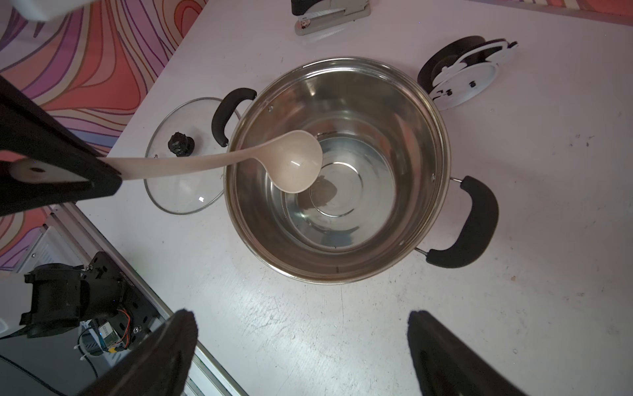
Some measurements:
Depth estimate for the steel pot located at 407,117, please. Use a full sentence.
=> The camera sees the steel pot located at 407,117 at a depth of 275 mm.
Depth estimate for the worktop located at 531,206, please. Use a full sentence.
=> The camera sees the worktop located at 531,206 at a depth of 293 mm.
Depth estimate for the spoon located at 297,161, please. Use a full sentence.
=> The camera sees the spoon located at 297,161 at a depth of 315 mm.
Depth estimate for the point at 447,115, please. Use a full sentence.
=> The camera sees the point at 447,115 at a depth of 350 mm.
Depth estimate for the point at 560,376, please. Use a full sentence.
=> The camera sees the point at 560,376 at a depth of 248 mm.
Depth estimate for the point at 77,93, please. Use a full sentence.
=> The camera sees the point at 77,93 at a depth of 490 mm.
